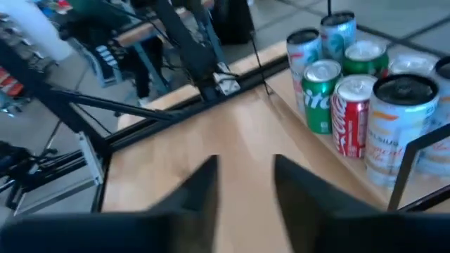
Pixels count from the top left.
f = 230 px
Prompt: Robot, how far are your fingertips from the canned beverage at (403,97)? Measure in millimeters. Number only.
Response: 214

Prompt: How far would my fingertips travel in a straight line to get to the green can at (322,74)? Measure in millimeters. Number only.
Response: 292

